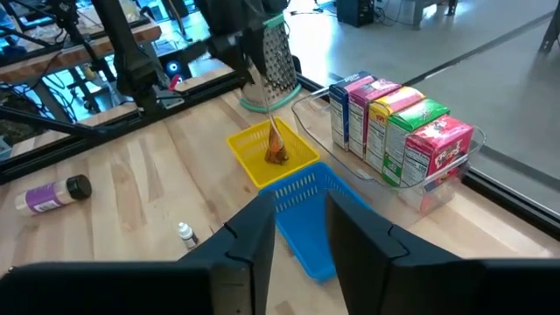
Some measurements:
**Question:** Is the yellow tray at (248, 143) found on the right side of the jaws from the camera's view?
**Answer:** No.

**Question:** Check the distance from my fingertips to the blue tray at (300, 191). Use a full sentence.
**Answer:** The separation between the fingertips and the blue tray at (300, 191) measures 13.2 inches.

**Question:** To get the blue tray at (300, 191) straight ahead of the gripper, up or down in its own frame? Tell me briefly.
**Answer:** Shift down.

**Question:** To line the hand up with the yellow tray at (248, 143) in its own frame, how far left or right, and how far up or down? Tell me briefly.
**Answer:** The gripper should go 2.7 inches left and 4.2 inches down.

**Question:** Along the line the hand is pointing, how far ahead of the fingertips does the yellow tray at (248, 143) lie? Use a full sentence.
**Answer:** To be level with the yellow tray at (248, 143), the gripper must still advance 16.3 inches.

